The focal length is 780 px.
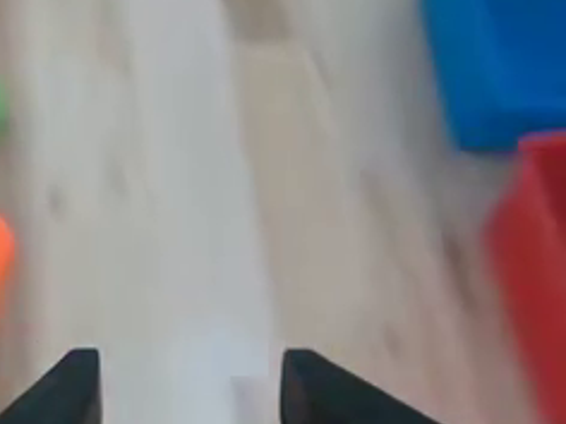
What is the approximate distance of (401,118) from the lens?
36.1 cm

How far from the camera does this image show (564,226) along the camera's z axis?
0.358 meters

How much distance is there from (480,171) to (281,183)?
8.9 cm

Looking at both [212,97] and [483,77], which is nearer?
[483,77]

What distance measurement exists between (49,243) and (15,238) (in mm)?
13

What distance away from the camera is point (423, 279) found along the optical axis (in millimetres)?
333

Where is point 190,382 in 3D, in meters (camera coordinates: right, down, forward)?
(-0.035, 0.064, 0.289)

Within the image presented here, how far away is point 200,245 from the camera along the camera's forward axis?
1.023ft

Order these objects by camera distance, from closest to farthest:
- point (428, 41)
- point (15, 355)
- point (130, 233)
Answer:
point (15, 355), point (130, 233), point (428, 41)

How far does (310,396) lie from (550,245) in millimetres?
217

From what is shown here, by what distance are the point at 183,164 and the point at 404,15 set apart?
13.4 cm

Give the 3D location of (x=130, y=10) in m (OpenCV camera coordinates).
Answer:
(-0.069, -0.090, 0.346)

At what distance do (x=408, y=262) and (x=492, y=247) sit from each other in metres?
0.036

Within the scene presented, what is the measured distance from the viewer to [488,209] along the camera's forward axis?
0.354 m

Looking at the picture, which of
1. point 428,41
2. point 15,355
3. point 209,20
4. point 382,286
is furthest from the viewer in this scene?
point 428,41

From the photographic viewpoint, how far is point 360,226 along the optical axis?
33.5cm

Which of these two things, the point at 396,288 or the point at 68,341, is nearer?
the point at 68,341

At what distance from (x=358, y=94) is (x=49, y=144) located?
13.9 centimetres

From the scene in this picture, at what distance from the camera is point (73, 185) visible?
30.7 cm

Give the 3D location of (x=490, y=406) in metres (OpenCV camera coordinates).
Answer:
(0.078, 0.075, 0.319)

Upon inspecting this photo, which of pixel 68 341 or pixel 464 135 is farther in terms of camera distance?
pixel 464 135

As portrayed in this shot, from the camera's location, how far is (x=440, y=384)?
1.040 feet

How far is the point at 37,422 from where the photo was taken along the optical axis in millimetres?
76
